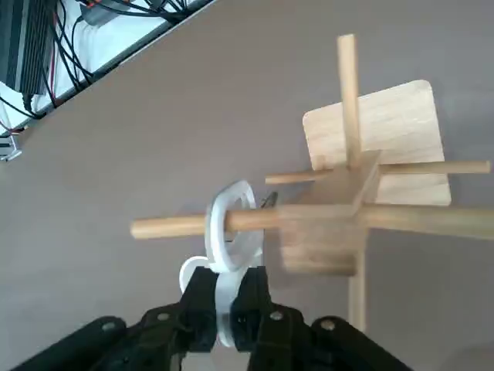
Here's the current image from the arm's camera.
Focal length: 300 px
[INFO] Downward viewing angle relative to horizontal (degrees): 62
